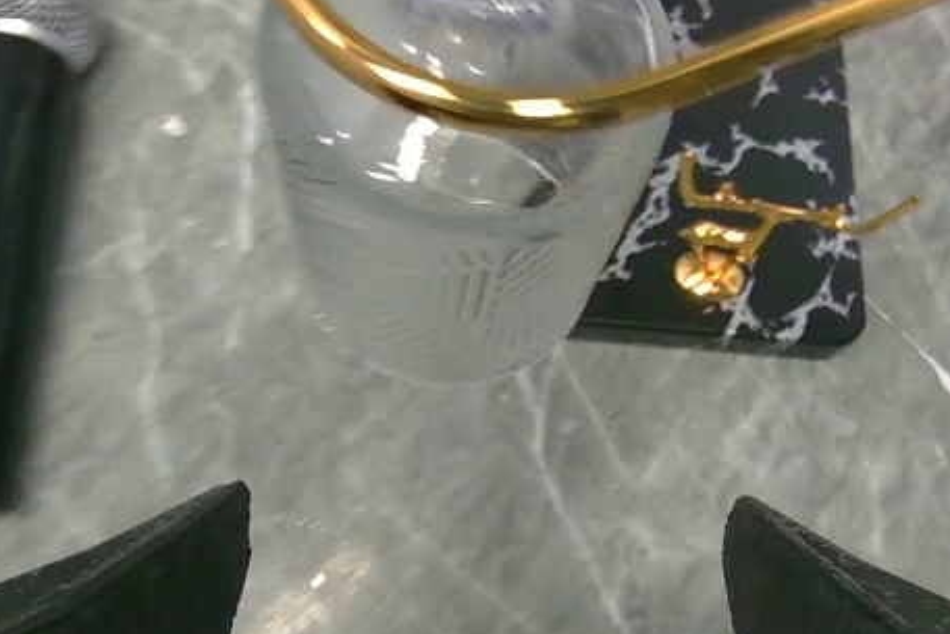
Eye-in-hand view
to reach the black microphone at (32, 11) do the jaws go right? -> No
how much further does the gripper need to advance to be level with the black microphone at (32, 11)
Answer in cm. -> 23.8 cm
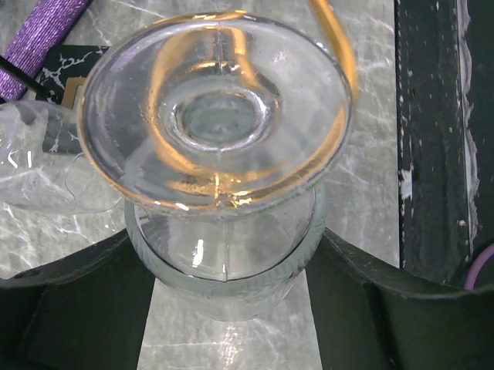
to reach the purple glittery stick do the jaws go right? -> No
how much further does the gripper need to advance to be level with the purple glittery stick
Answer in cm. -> 32.0 cm
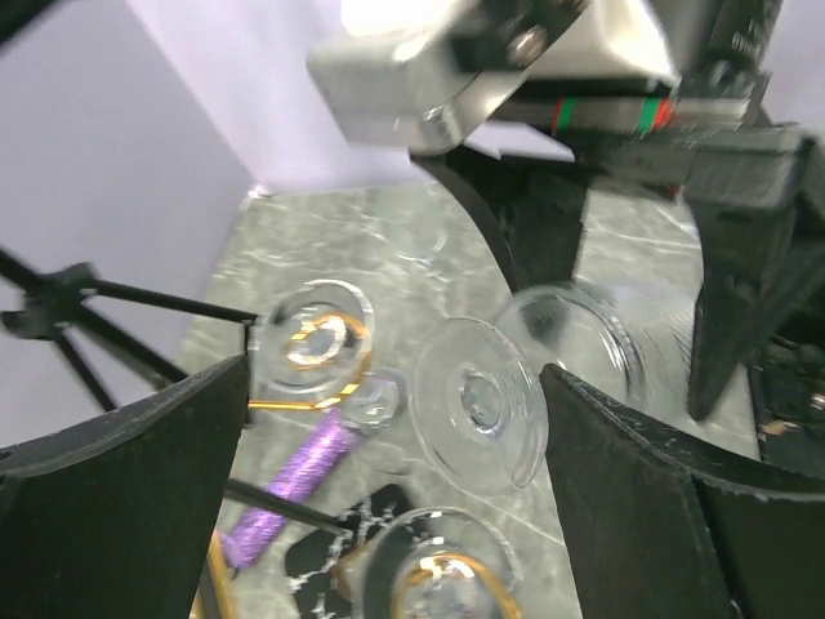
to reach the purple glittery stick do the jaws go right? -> No
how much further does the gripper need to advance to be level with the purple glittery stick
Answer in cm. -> 15.4 cm
